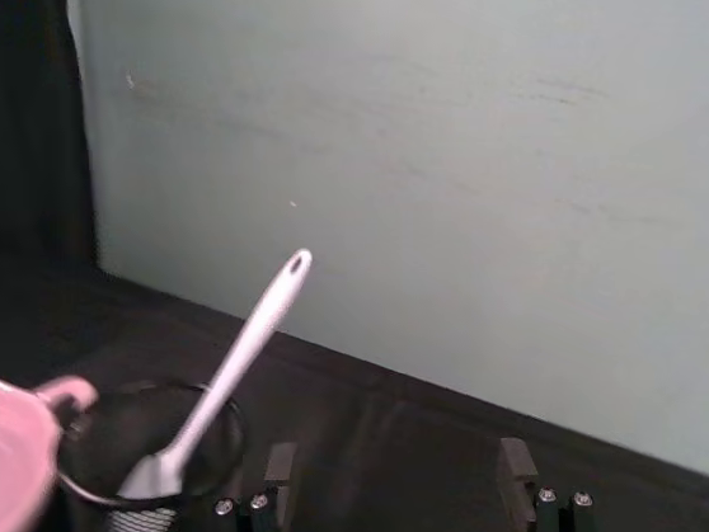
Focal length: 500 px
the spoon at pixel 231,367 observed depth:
27.1cm
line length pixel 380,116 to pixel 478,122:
14.0cm
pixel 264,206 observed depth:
84.4cm
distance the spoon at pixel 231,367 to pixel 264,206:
59.9cm
